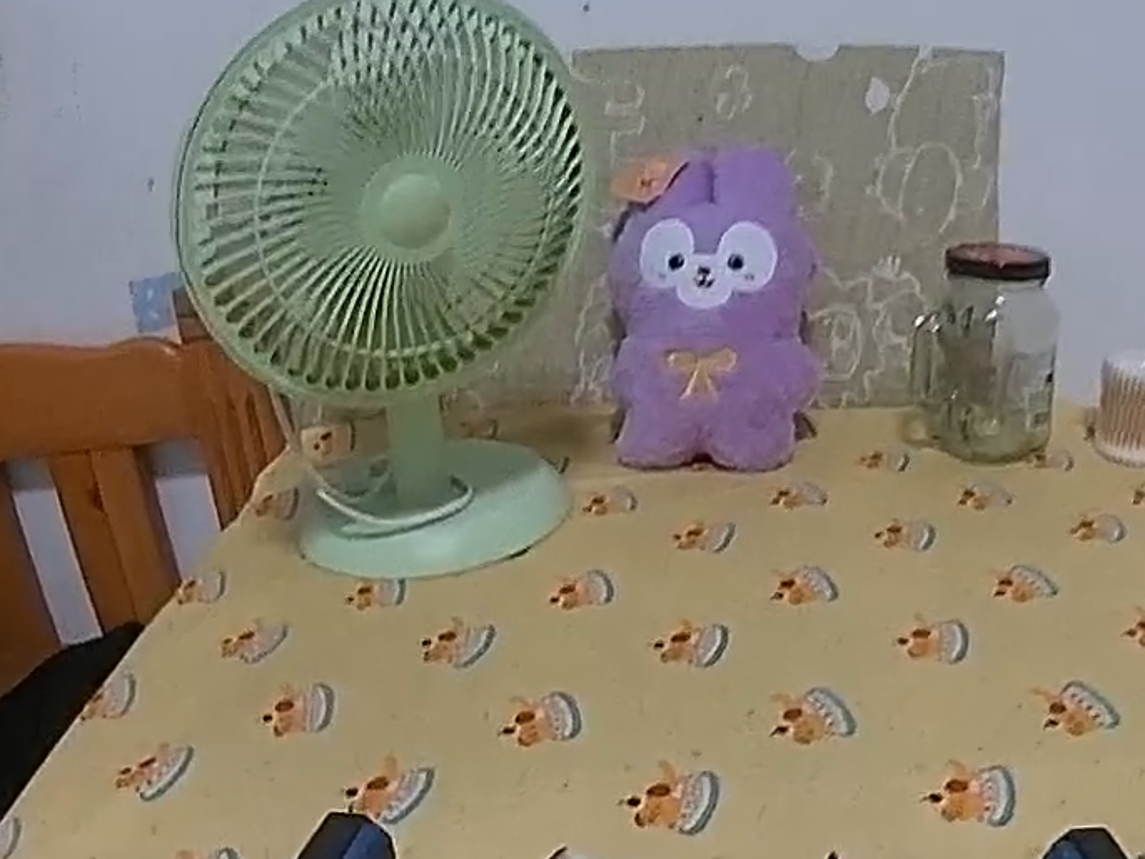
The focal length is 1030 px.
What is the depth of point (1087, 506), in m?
0.619
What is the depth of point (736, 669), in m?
0.478
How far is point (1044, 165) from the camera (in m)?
0.714
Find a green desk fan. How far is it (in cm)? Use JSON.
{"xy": [386, 162], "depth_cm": 44.1}
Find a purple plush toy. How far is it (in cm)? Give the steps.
Location: (711, 267)
Edges: (618, 313), (803, 306)
Apparent size = sqrt((803 - 618)^2 + (313 - 306)^2) = 185 px
Physical size: about 12.5 cm
Depth = focal length * physical size / apparent size = 1030 * 12.5 / 185 = 69.6 cm
